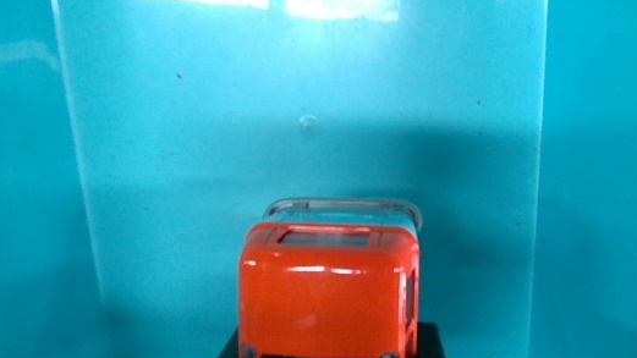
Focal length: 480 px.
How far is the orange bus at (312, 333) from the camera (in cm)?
12.8
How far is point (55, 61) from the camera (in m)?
0.203
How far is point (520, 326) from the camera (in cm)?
24.3
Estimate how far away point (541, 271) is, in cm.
22.9
